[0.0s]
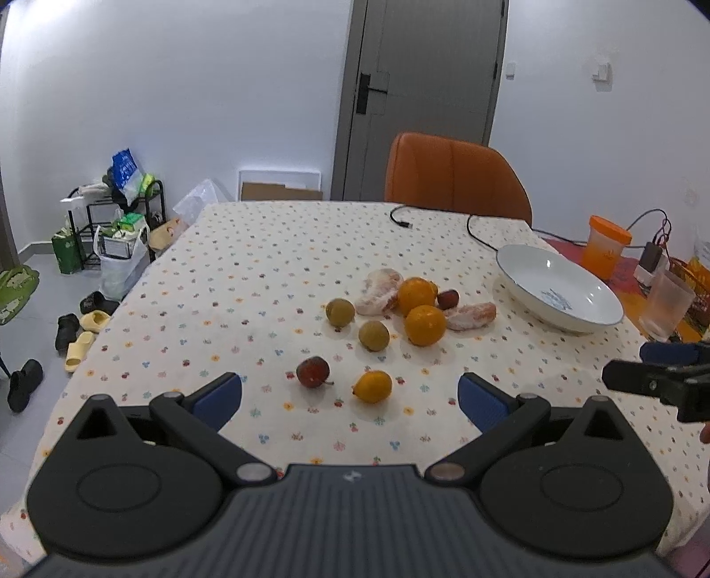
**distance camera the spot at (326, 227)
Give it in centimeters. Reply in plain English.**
In this image, the depth of the spot at (326, 227) is roughly 52 centimetres.

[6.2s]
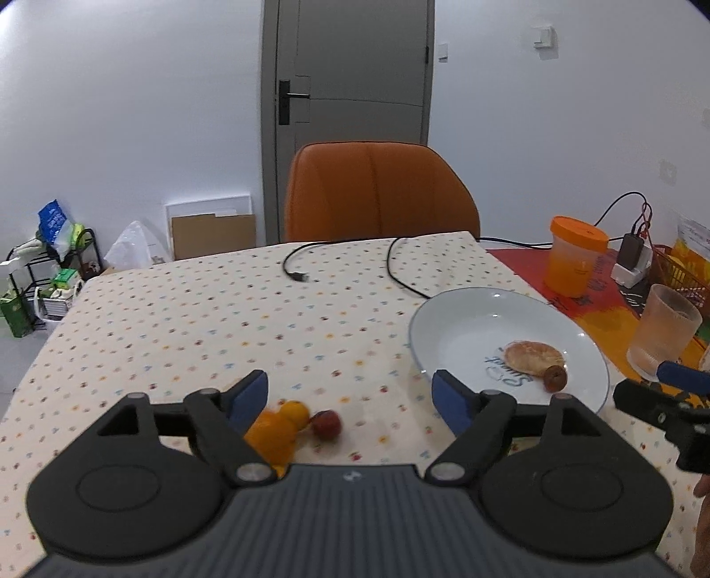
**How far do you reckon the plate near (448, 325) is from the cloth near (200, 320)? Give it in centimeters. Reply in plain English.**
The distance from the plate near (448, 325) to the cloth near (200, 320) is 28 centimetres.

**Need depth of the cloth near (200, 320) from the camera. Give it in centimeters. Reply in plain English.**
The picture puts the cloth near (200, 320) at a depth of 36 centimetres.

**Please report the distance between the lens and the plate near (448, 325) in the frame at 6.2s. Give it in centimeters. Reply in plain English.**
The distance between the lens and the plate near (448, 325) in the frame at 6.2s is 34 centimetres.

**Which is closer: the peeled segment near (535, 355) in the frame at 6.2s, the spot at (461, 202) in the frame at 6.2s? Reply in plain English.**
For the peeled segment near (535, 355) in the frame at 6.2s versus the spot at (461, 202) in the frame at 6.2s, closer to the camera is the peeled segment near (535, 355) in the frame at 6.2s.

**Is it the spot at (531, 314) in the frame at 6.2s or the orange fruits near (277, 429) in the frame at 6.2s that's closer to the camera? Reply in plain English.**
Of the orange fruits near (277, 429) in the frame at 6.2s and the spot at (531, 314) in the frame at 6.2s, the one nearer the lens is the orange fruits near (277, 429) in the frame at 6.2s.

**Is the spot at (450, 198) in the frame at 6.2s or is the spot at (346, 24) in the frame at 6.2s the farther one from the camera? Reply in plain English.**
Of the two, the spot at (450, 198) in the frame at 6.2s and the spot at (346, 24) in the frame at 6.2s, the farther is the spot at (346, 24) in the frame at 6.2s.

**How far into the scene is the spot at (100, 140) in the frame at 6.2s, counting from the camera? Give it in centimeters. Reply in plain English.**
The estimated depth of the spot at (100, 140) in the frame at 6.2s from the camera is 117 centimetres.

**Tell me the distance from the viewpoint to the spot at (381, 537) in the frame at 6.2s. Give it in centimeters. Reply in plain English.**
The distance between the camera and the spot at (381, 537) in the frame at 6.2s comes out to 4 centimetres.

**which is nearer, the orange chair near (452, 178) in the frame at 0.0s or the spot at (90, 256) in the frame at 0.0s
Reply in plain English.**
The orange chair near (452, 178) in the frame at 0.0s and the spot at (90, 256) in the frame at 0.0s differ in depth, and the closer of them is the orange chair near (452, 178) in the frame at 0.0s.

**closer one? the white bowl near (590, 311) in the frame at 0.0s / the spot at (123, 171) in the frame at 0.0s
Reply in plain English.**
Of the white bowl near (590, 311) in the frame at 0.0s and the spot at (123, 171) in the frame at 0.0s, the camera is closer to the white bowl near (590, 311) in the frame at 0.0s.

